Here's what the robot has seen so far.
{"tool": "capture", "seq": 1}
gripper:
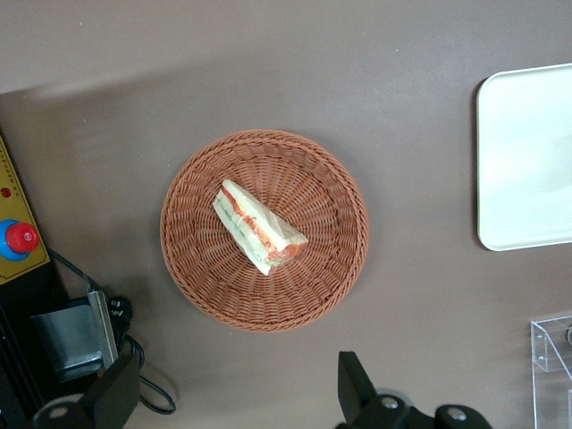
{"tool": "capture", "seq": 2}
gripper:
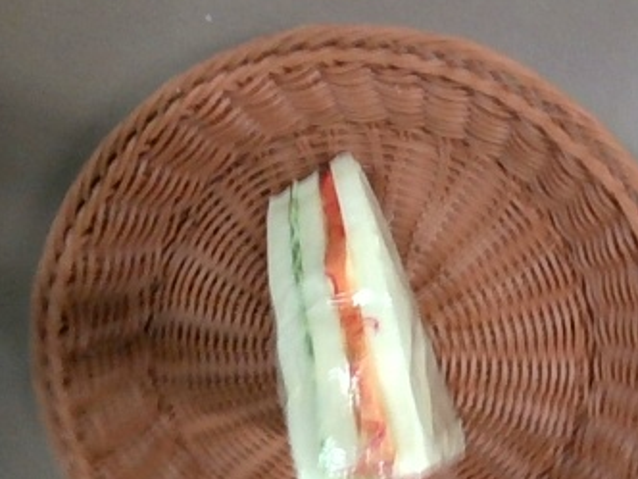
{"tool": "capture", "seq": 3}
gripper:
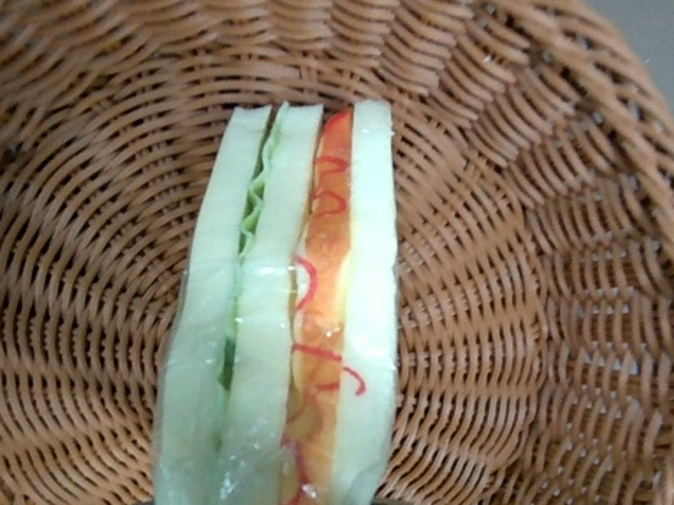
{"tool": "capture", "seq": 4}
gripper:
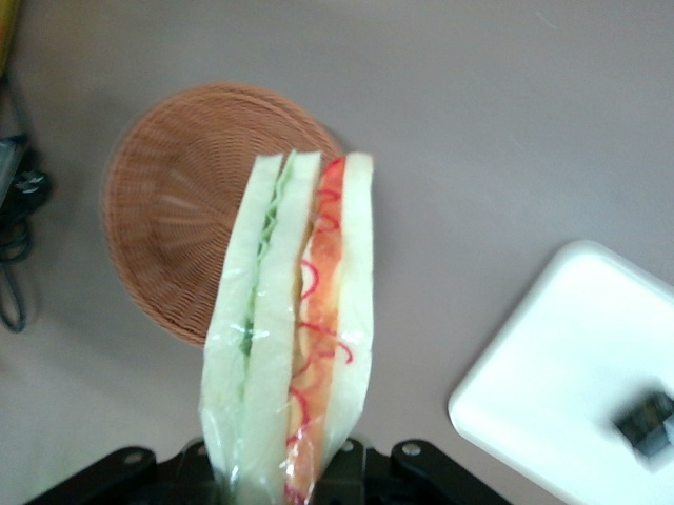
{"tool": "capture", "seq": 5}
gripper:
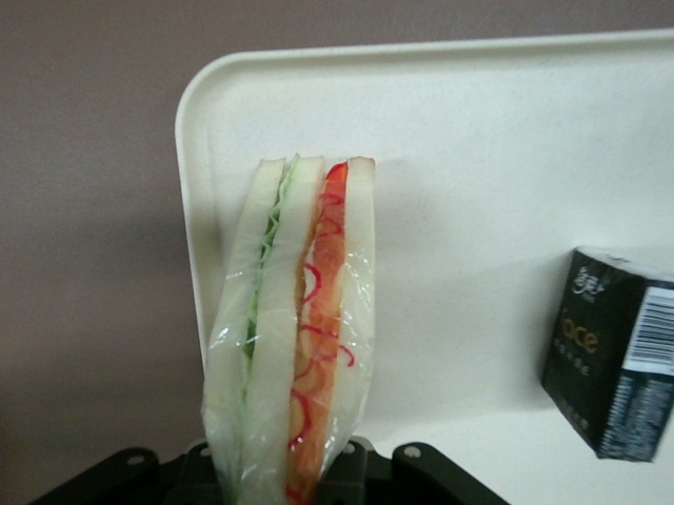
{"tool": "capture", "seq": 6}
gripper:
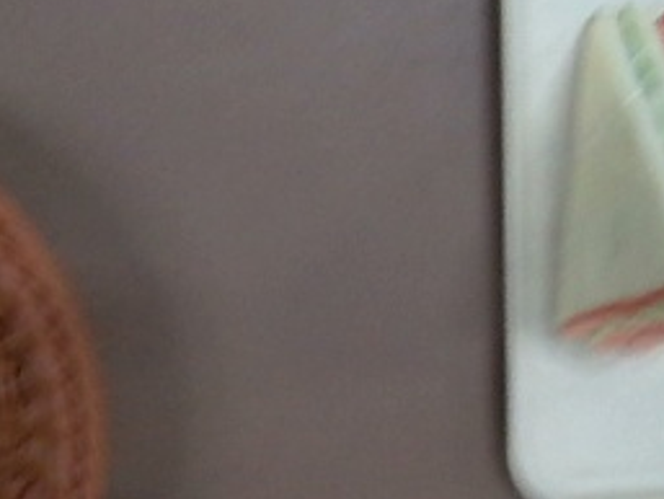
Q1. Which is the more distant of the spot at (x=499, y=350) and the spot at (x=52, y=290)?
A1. The spot at (x=499, y=350).

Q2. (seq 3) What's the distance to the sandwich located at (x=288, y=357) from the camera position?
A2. 119 millimeters.

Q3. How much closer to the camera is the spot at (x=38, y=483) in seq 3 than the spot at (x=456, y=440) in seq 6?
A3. 269 millimeters.

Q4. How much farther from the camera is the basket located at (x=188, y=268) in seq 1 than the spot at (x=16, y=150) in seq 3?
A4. 327 millimeters.

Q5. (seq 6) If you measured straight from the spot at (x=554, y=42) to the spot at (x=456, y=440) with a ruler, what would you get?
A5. 182 millimeters.

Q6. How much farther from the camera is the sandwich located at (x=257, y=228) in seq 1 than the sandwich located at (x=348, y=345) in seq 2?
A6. 158 millimeters.

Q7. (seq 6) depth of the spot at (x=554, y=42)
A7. 459 millimeters.

